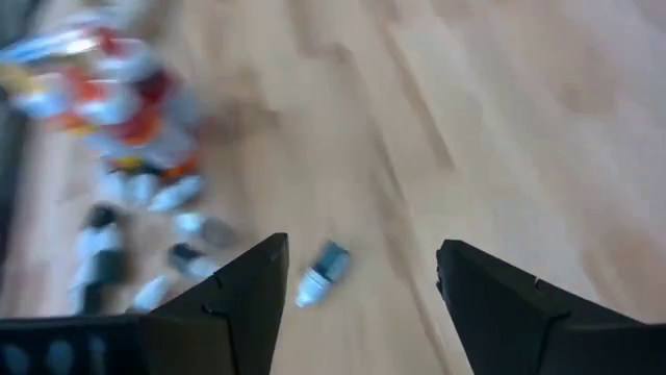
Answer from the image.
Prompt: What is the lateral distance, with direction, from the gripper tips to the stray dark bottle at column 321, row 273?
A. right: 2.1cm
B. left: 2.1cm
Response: B

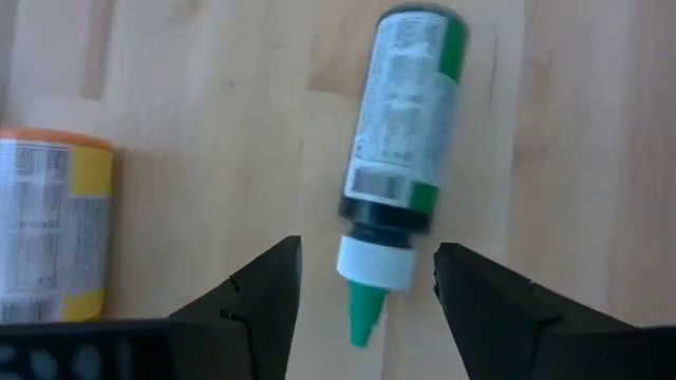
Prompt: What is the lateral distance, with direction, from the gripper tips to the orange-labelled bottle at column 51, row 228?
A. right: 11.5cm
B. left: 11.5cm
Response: B

